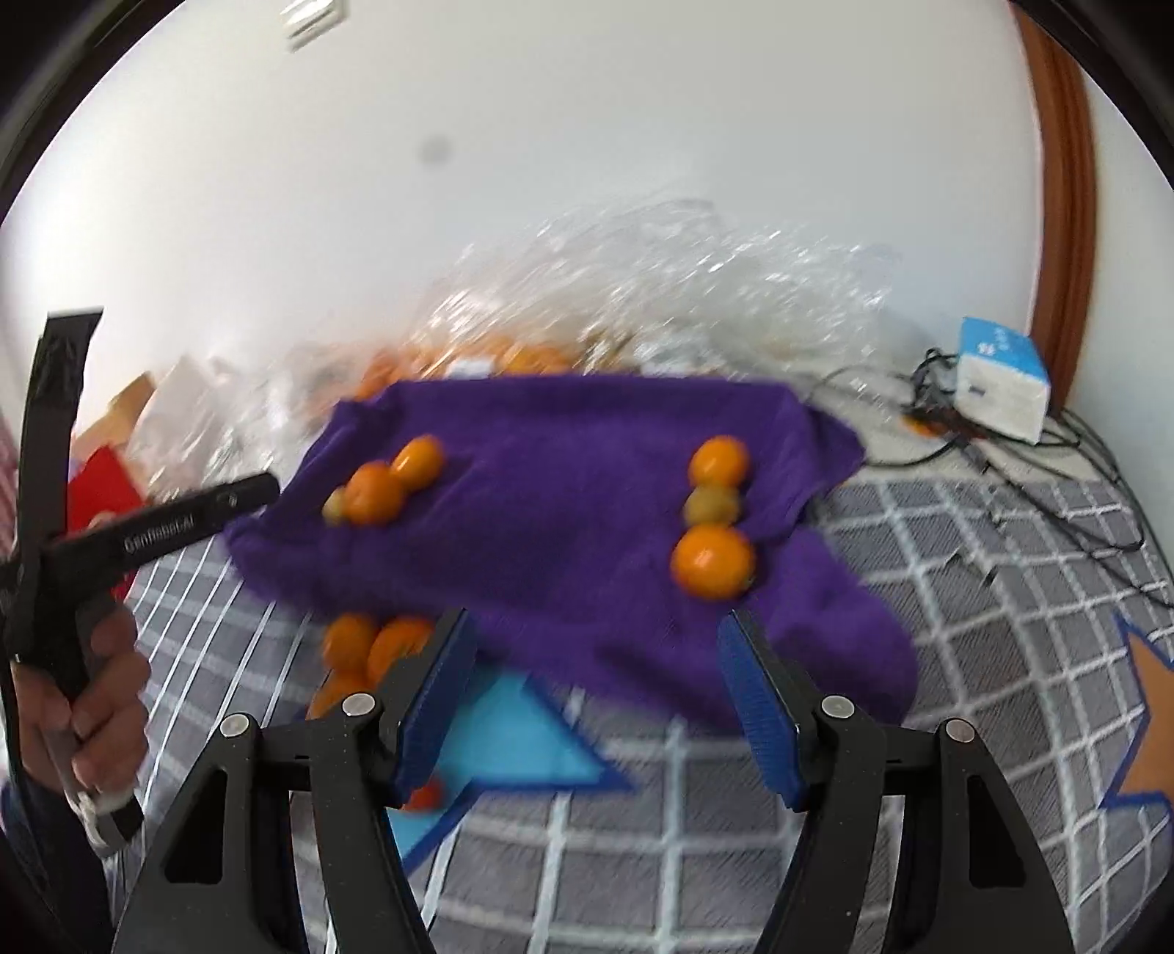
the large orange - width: 3.8 cm
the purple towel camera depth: 26.1 cm
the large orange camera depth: 18.7 cm
